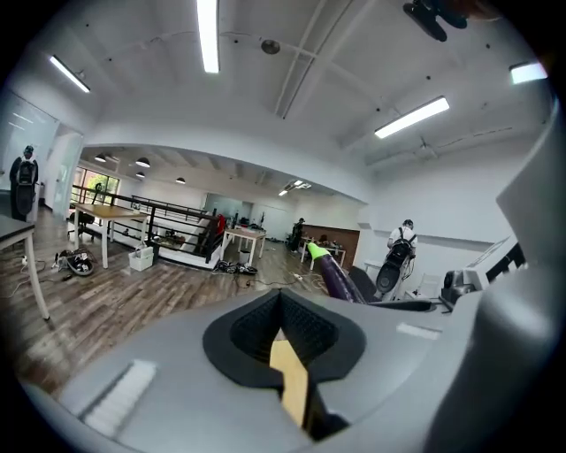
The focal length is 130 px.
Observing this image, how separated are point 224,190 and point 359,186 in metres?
5.09

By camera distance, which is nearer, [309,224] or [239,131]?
[239,131]

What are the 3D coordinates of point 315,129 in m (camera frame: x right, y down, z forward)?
(0.865, -2.371, 2.859)

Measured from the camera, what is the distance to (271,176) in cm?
531.8

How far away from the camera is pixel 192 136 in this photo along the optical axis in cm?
213.2

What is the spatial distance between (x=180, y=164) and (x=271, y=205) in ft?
14.89

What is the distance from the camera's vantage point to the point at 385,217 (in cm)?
298.2

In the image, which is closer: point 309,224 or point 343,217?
point 343,217

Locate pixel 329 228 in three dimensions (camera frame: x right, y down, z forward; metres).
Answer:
(2.048, 0.163, 5.402)

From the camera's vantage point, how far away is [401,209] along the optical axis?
2.56 m

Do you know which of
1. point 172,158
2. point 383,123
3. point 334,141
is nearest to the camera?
point 383,123

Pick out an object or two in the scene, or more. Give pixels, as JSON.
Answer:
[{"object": "eggplant", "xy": [335, 277]}]

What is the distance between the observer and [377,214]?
10.582ft

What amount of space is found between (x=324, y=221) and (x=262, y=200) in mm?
2920

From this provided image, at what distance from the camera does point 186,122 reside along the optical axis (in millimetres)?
2061

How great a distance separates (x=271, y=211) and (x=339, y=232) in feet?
9.74

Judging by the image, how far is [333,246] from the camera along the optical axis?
4.29 m

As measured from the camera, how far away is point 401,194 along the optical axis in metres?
2.58
